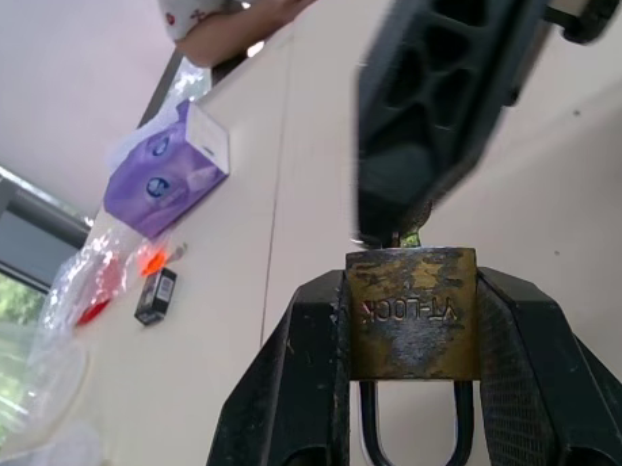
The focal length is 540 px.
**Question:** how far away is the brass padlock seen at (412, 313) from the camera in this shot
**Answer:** 9.4 cm

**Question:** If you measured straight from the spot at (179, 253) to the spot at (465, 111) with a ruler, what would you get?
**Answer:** 45.6 cm

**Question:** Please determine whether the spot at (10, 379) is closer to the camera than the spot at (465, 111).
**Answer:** No

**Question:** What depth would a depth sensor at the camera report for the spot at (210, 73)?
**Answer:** 105.6 cm

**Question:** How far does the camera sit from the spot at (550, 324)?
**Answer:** 7.0 cm

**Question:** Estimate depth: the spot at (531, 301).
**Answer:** 7.5 cm

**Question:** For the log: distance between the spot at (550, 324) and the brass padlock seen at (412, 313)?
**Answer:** 2.8 cm

